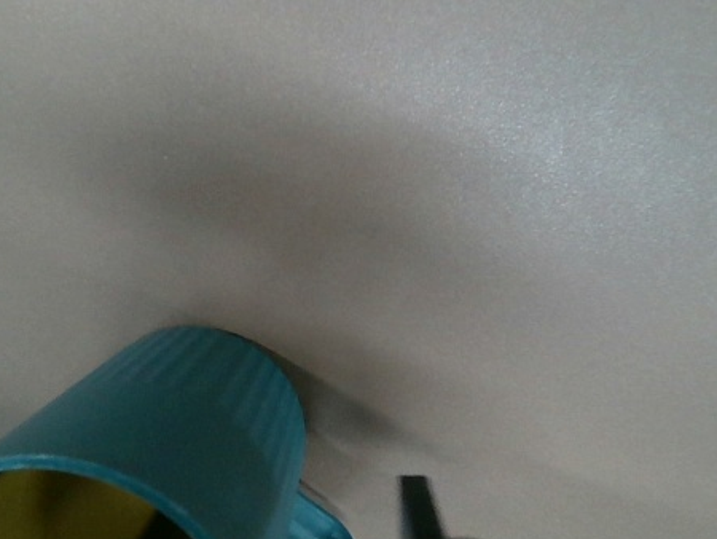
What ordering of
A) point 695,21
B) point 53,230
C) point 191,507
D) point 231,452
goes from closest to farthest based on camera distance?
point 191,507
point 231,452
point 695,21
point 53,230

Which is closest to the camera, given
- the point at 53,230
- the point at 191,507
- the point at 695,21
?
the point at 191,507

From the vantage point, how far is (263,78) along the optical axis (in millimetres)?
189

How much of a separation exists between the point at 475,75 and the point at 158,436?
0.437 feet

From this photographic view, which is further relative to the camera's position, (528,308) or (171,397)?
(528,308)

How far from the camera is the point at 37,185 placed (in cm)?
20.0

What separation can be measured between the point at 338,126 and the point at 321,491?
0.412 ft

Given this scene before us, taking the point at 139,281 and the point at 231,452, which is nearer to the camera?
the point at 231,452

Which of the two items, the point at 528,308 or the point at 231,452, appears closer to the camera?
the point at 231,452

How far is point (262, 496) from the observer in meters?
0.150

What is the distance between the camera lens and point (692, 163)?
0.187 metres

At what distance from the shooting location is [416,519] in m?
0.134

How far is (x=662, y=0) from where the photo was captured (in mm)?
178

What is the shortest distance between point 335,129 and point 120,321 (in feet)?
0.319

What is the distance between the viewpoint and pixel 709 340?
0.197 m

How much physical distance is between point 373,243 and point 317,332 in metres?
0.035

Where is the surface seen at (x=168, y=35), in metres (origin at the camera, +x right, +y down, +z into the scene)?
(-0.058, -0.071, 0.188)

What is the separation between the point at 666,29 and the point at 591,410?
0.119 metres

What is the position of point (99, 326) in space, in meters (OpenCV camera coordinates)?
(-0.089, 0.019, 0.209)

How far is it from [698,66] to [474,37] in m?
0.065

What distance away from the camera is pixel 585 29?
181 millimetres

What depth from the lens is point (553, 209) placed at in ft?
0.630

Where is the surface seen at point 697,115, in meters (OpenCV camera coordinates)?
(0.100, -0.045, 0.184)
